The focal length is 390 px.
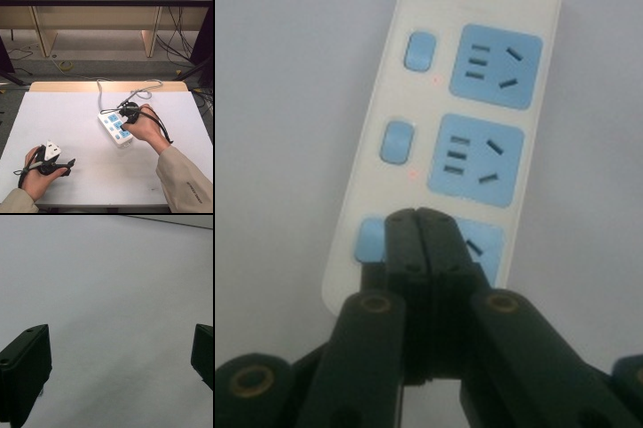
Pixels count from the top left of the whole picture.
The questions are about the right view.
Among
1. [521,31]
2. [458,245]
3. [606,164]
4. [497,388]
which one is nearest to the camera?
[497,388]

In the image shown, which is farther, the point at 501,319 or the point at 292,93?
the point at 292,93

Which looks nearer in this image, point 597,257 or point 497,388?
point 497,388

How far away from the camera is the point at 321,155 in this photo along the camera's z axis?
0.187 m

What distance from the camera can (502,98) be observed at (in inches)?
6.64

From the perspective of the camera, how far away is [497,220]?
0.160 m

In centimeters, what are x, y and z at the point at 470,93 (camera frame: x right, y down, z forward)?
(1.7, -5.1, 16.8)

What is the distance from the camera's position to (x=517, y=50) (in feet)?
0.566

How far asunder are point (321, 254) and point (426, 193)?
0.061 meters

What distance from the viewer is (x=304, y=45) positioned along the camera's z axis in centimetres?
19.5

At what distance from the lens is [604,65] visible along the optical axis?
206 millimetres

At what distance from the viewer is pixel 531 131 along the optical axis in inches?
6.59

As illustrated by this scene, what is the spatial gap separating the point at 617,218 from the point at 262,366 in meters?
0.179

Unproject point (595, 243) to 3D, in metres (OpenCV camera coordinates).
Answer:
(0.077, 0.014, 0.192)

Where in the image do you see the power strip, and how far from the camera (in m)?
(469, 115), 0.167 m

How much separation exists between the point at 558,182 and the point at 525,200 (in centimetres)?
1.8

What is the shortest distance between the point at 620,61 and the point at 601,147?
0.047 metres

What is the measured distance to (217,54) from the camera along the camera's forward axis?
0.190 metres
